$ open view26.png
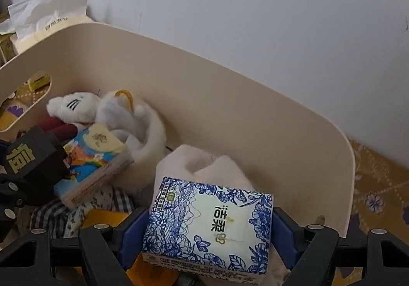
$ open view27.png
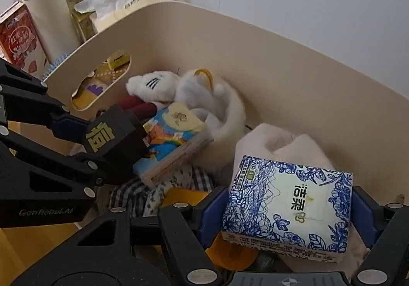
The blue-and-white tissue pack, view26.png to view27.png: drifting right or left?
Right.
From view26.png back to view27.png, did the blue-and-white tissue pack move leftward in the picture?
No.
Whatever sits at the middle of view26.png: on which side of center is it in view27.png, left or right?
Right.
